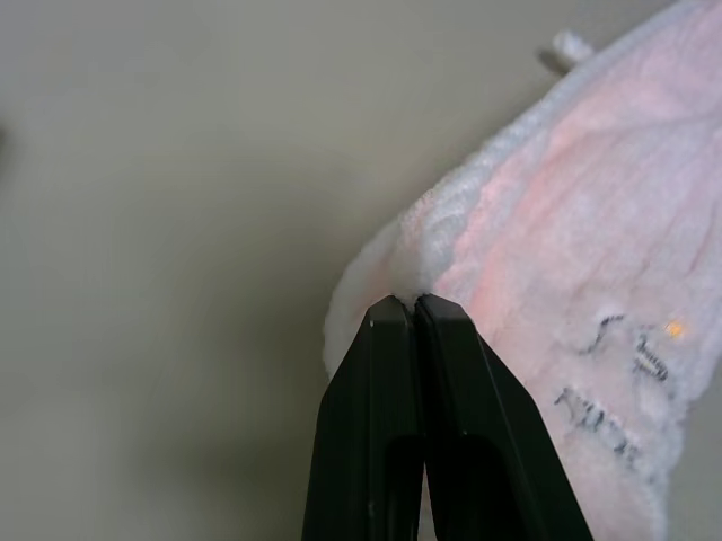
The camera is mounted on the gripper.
Find the distance between the logo located at column 622, row 384 and the camera. Use metres. Tell me briefly.
The logo located at column 622, row 384 sits about 0.116 meters away.
Pixel column 642, row 255 — depth (metres)? Tell me briefly.
I'd say 0.138 meters.
How far away from the viewer does pixel column 635, row 241 sit (metres)? Tell me briefly.
Depth: 0.139 meters.
What's the camera's distance to pixel column 403, row 401 (metres)? Tell me briefly.
Roughly 0.062 meters.
How far into the scene is pixel column 584, row 338, counting from the camera (metres)? Tell me briefly.
Depth: 0.120 meters.
Find the distance between pixel column 553, row 244 and the camera. Use metres. Tell me briefly.
Its depth is about 0.130 meters.
How much distance separates the camera from pixel column 661, row 315 (metres)? Tell me briefly.
I'd say 0.129 meters.
